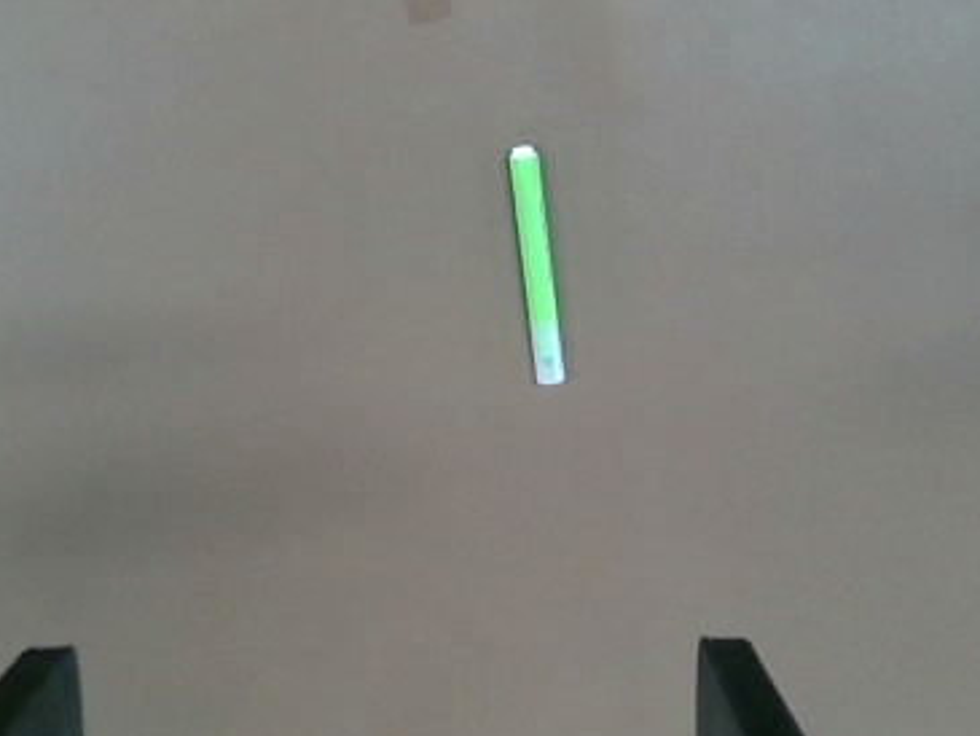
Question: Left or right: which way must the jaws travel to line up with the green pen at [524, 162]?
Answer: right

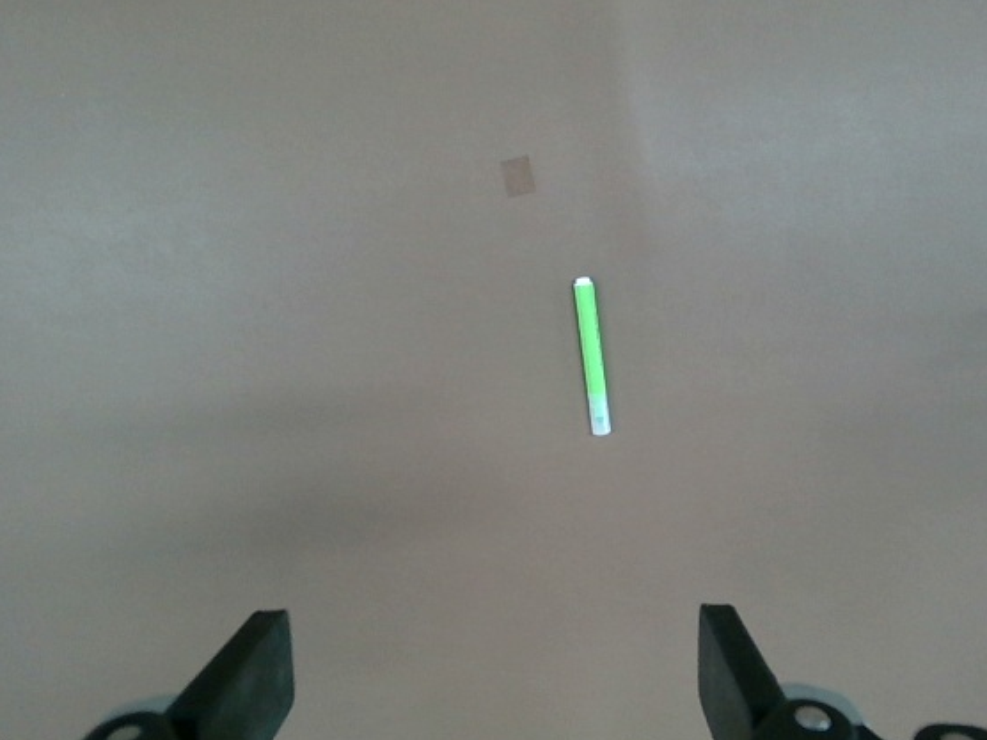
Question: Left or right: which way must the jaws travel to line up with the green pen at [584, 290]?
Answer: right

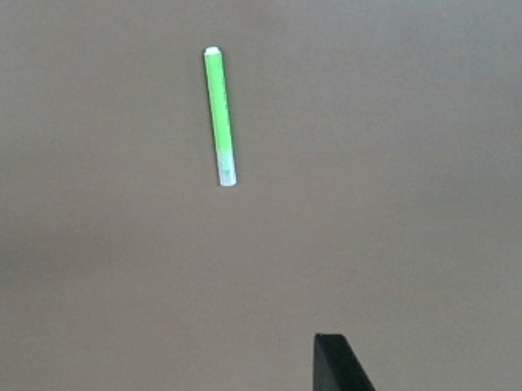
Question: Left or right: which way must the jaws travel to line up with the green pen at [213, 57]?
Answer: right

